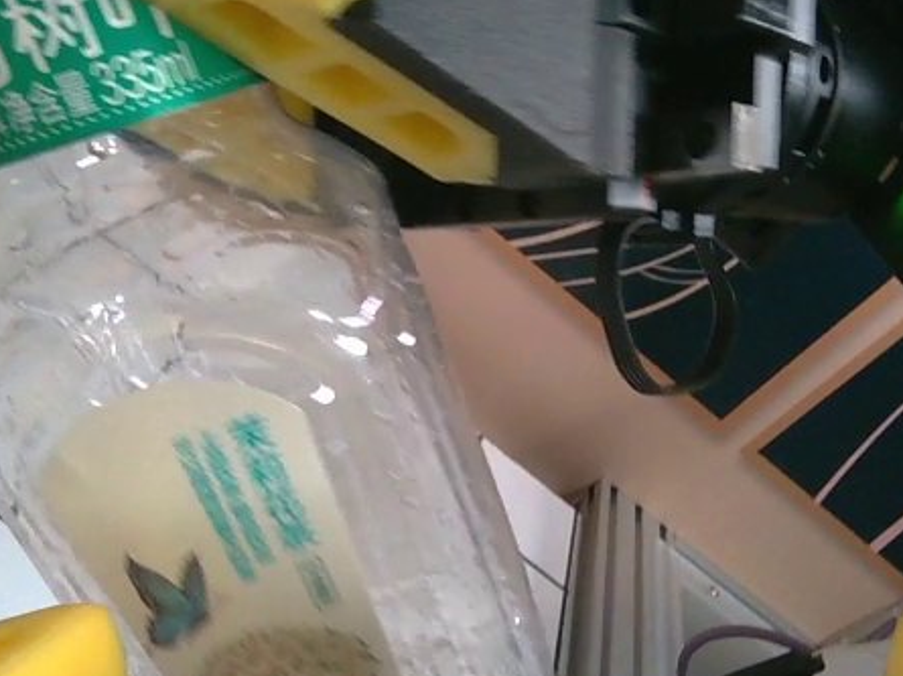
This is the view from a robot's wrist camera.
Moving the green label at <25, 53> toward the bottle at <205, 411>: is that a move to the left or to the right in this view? Right.
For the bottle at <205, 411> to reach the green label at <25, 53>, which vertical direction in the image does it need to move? Up.
